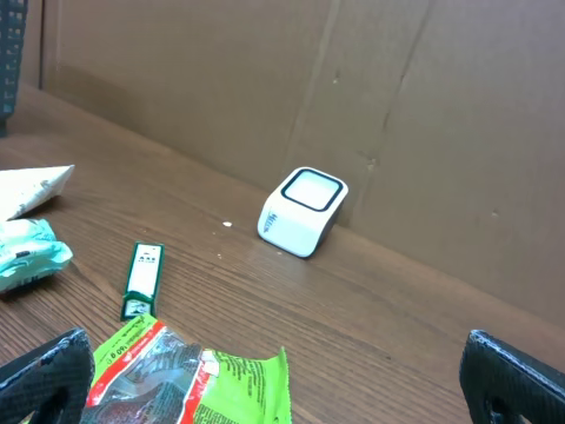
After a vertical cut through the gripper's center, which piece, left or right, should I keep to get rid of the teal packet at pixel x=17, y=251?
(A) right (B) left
A
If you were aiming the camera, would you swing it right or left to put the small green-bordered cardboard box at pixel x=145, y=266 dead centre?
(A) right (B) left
B
